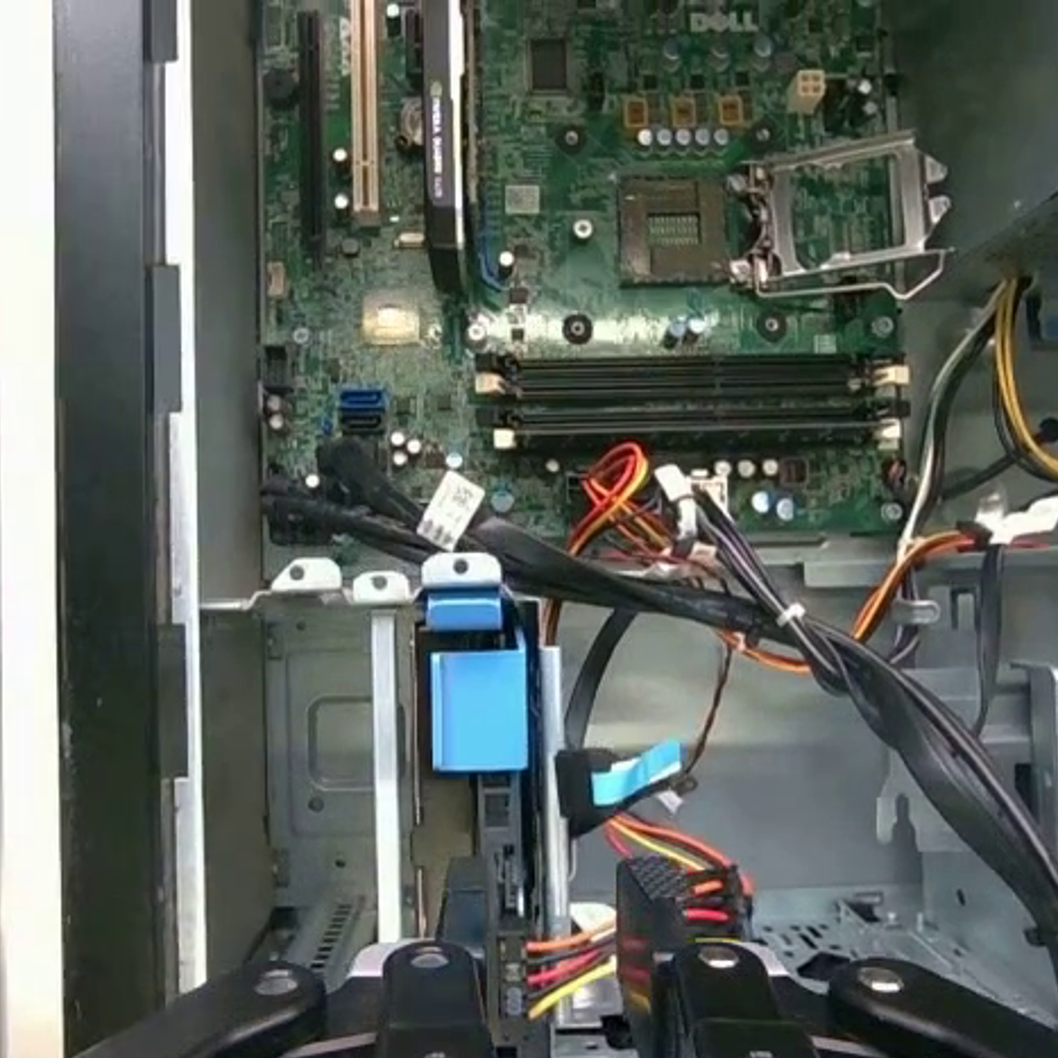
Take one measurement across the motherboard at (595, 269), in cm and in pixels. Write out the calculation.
Real size ≈ 22.4 cm
Endpoints: (261, 269), (859, 269)
Size in pixels = 859 - 261 = 598 px
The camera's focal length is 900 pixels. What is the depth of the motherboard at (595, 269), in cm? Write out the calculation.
Distance = focal length × real size / size in pixels = 900 × 22.4 / 598 = 33.7 cm
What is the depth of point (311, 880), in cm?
34.6
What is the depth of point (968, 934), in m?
0.315
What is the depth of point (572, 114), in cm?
34.7
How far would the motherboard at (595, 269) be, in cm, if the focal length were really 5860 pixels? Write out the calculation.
Distance = focal length × real size / size in pixels = 5860 × 22.4 / 598 = 219.5 cm
